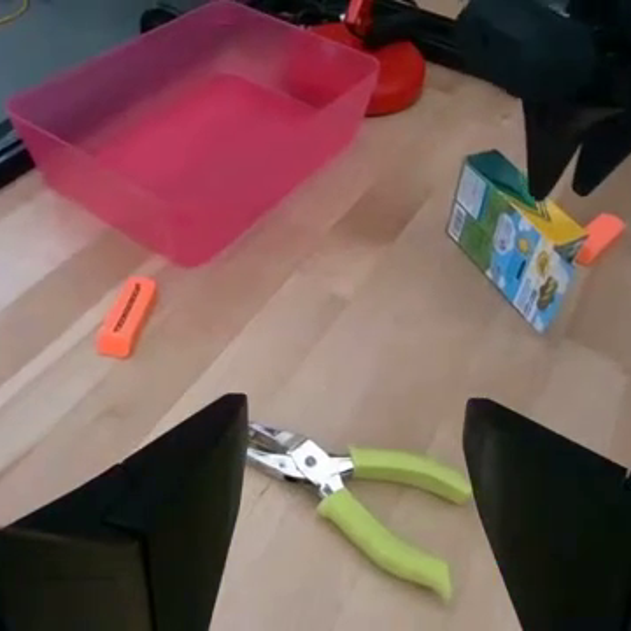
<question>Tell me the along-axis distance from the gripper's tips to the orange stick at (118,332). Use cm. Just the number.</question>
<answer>24</answer>
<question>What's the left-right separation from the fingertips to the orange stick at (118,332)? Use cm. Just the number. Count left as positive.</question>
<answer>13</answer>
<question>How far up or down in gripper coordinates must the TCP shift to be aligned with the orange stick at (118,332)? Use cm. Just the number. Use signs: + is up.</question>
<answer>-7</answer>
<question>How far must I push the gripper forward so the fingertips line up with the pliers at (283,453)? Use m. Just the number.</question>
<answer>0.17</answer>
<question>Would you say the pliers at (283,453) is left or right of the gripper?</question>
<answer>left</answer>
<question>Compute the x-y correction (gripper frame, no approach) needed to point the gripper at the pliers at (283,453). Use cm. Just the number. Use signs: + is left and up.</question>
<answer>[2, -12]</answer>
